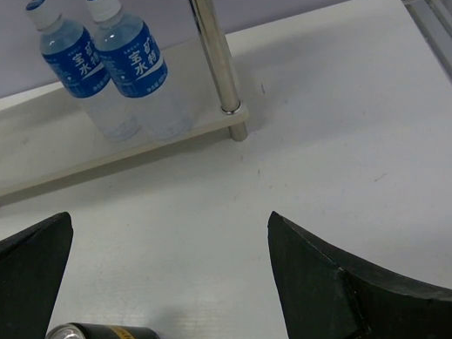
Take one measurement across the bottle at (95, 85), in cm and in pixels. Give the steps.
Actual size ≈ 20.7 cm
Edges: (33, 0), (131, 135)
Size in pixels = √((131 − 33)² + (135 − 0)²) = 167 px
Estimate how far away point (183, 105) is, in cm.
45.9
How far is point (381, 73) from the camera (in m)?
0.501
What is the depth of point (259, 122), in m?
0.526
